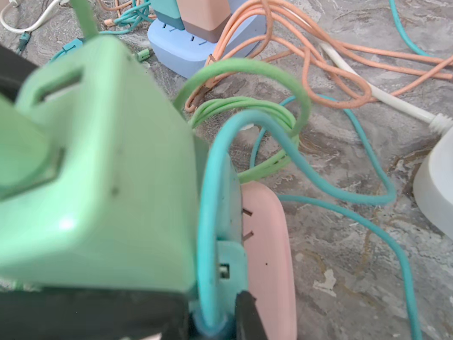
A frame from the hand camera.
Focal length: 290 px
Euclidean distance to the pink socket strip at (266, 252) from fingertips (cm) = 5.2
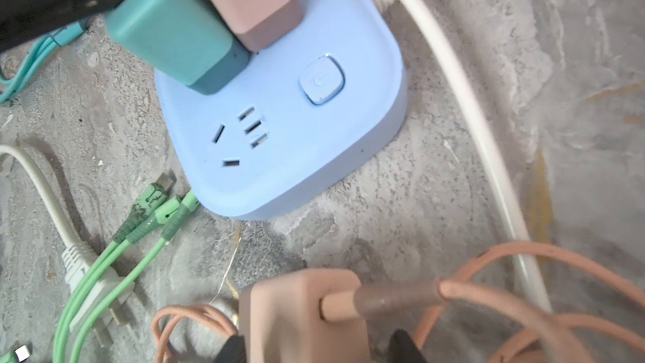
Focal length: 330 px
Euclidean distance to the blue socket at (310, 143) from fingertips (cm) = 6.2
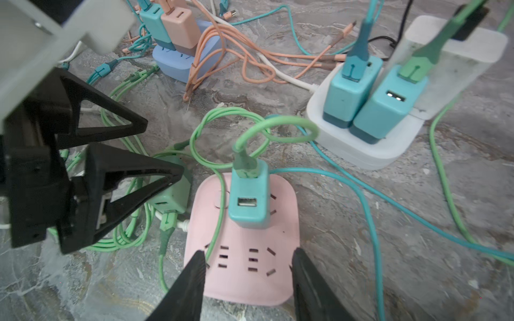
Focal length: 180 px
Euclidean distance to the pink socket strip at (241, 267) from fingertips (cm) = 5.9
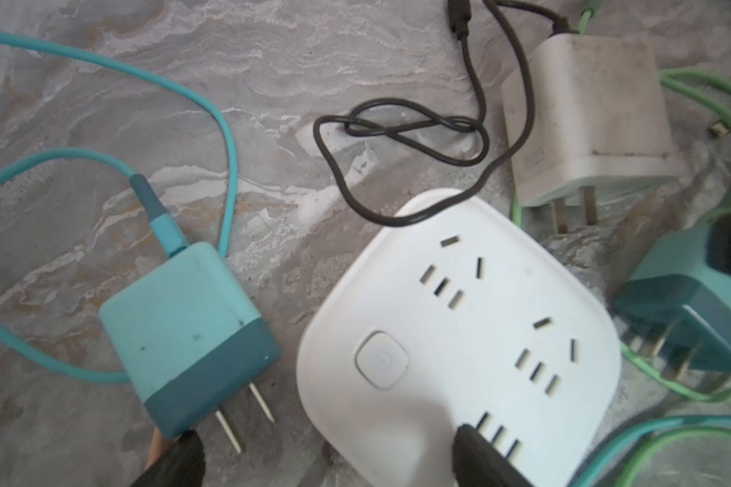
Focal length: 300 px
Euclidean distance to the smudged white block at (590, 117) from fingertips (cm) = 14.8
